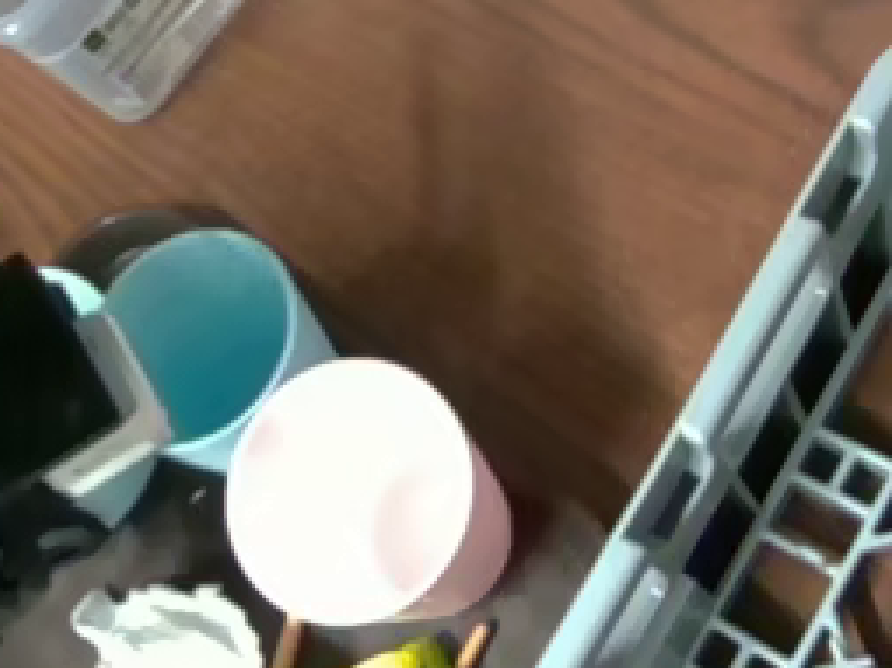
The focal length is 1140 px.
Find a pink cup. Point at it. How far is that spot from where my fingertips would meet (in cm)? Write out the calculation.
Where the fingertips would meet: at (382, 662), depth ≈ 9.5 cm
Pink cup: at (369, 515), depth ≈ 34.0 cm
Ahead = object depth - fingertip depth = 34.0 - 9.5 = 24.5 cm
Right of the fingertips ≈ -0.4 cm
Down from the fingertips ≈ 4.6 cm
Distance = √(ahead² + right² + down²) = √(24.5² + (-0.4)² + 4.6²) = 24.9 cm
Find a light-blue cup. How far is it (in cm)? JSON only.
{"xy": [211, 316], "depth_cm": 39.8}
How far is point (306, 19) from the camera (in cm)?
52.4
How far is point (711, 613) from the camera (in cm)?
33.8
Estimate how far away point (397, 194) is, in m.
0.46
